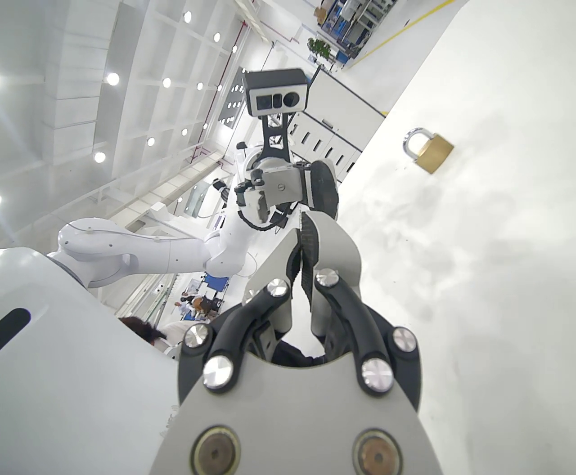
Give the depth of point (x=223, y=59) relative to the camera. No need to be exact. 529 centimetres
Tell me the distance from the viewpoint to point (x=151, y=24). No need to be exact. 295 centimetres
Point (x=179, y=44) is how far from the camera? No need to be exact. 366 centimetres
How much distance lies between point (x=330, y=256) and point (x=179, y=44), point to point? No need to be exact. 527 centimetres
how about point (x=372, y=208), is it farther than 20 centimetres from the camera Yes
